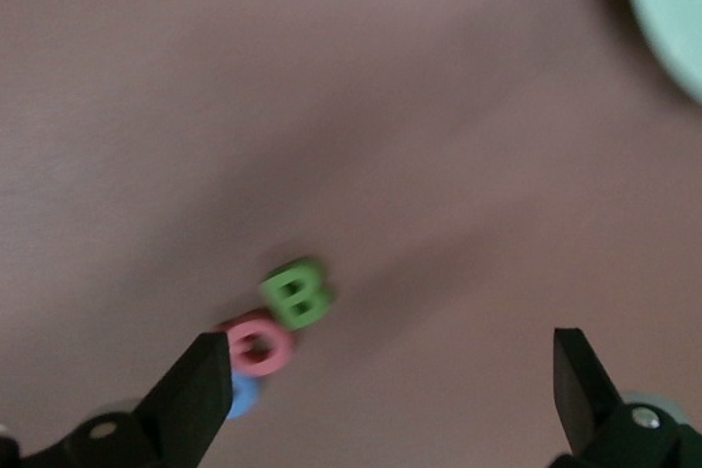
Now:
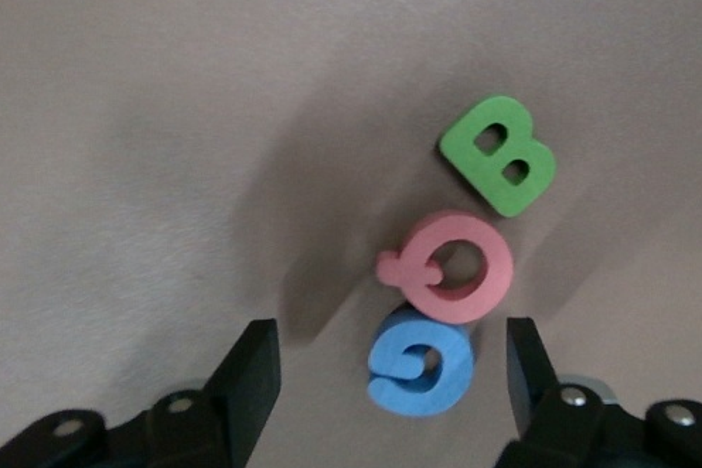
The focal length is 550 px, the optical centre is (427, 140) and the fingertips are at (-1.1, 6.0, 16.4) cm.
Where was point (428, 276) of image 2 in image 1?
[239, 347]
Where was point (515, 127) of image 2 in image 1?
[304, 287]
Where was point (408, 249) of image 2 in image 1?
[230, 332]
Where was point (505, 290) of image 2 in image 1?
[285, 364]
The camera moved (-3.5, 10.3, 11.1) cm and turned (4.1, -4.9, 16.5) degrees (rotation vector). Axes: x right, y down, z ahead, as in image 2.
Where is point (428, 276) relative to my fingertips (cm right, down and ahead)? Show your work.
Match in image 1: (239, 347)
Lens distortion: small
Corrected for the turn = (239, 347) rotated by (-4.1, 4.9, -16.5) degrees = (357, 427)
Disparity in y = 427 - 276 = 151 px
Pixels from centre = 427 - 140 = 287 px
Depth = (focal length * move down - pixels from centre * move ahead) / disparity = (550 * 10.3 - 287 * 11.1) / 151 = (5665 - 3185.7) / 151 = 2479.3 / 151 = 16.4 cm
Right of the camera = (x - centre x) * depth / focal length = (428 - 427) * 16.4 / 550 = 0.0 cm
Down from the camera = (y - centre y) * depth / focal length = (276 - 140) * 16.4 / 550 = 4.1 cm
From the fingertips = (right, down, depth) - fingertips = (0.0, 4.1, 16.4) - (-1.1, 6.0, 16.4) = (1.1, -1.9, 0.0) cm
Would closing now pinch that exact spot? no
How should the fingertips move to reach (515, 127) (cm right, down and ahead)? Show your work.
Match in image 1: (304, 287)
Lens distortion: small
Corrected for the turn = (304, 287) rotated by (-4.1, 4.9, -16.5) degrees = (402, 350)
Disparity in y = 350 - 127 = 223 px
Pixels from centre = 350 - 140 = 210 px
Depth = (focal length * move down - pixels from centre * move ahead) / disparity = (550 * 10.3 - 210 * 11.1) / 223 = (5665 - 2331) / 223 = 3334 / 223 = 15.0 cm
Right of the camera = (x - centre x) * depth / focal length = (515 - 427) * 15.0 / 550 = 2.4 cm
Down from the camera = (y - centre y) * depth / focal length = (127 - 140) * 15.0 / 550 = -0.4 cm
From the fingertips = (right, down, depth) - fingertips = (2.4, -0.4, 15.0) - (-1.1, 6.0, 16.4) = (3.5, -6.4, -1.4) cm
Would closing now pinch that exact spot? no
